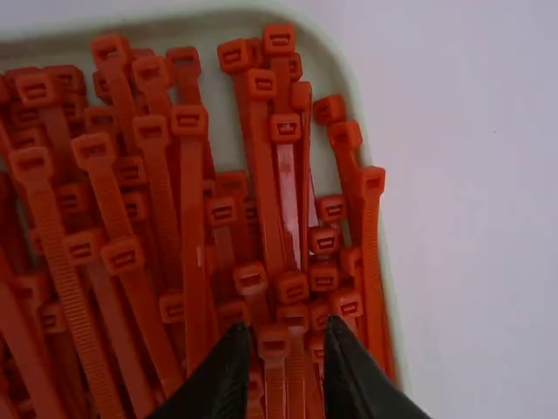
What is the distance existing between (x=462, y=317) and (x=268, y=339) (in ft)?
0.271

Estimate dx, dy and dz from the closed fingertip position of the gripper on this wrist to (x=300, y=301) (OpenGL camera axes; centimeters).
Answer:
(0.4, 0.7, -1.1)

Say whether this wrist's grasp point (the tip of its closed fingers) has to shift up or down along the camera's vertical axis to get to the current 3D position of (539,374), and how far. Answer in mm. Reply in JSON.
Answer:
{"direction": "down", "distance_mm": 34}

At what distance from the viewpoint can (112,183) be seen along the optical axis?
0.294 feet

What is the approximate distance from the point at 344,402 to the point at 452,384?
0.287ft

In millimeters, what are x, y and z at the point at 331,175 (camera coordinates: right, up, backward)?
(15, 13, -115)

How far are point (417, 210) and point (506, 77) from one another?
0.062 metres

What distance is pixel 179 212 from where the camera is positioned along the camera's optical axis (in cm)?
9.7

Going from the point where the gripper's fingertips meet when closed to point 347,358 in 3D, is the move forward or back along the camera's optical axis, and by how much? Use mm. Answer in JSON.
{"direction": "back", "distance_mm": 20}

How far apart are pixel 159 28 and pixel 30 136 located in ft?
0.154

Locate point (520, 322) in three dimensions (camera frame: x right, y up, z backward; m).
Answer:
(0.097, -0.045, -0.140)

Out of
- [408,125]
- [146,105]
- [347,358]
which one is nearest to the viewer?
[347,358]

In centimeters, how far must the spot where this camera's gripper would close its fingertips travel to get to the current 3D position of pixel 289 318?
1.0

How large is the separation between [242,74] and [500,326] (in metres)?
0.138

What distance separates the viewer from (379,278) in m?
0.114

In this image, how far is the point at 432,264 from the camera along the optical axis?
0.429 feet

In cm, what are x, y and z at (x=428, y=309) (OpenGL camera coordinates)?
(5.5, -3.8, -13.2)

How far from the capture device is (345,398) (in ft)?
0.240

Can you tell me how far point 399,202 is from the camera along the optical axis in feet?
0.415

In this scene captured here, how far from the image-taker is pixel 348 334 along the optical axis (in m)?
0.082

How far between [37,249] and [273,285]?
0.066 meters

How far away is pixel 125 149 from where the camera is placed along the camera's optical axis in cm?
9.6

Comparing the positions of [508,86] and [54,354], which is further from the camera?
[508,86]

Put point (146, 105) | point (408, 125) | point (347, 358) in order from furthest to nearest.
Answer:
point (408, 125)
point (146, 105)
point (347, 358)

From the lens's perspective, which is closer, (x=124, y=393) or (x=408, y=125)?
(x=124, y=393)

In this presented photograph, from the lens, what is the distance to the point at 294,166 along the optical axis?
0.354 ft
